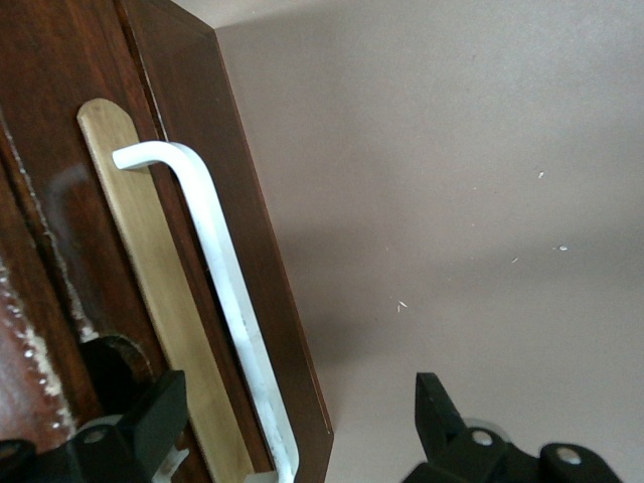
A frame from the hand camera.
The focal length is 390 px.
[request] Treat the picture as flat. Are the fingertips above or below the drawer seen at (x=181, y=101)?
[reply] The fingertips appear below the drawer seen at (x=181, y=101) in the picture.
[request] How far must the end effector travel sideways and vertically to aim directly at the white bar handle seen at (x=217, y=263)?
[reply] Jog 31 millimeters left and 56 millimeters up.
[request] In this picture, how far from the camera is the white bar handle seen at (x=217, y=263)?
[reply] Looks like 151 millimeters.
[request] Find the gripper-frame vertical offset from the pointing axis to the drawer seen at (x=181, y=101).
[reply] Around 137 millimeters up, I think.
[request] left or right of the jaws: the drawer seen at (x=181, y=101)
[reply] Left, I think.
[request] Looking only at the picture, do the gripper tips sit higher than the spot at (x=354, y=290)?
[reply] No.
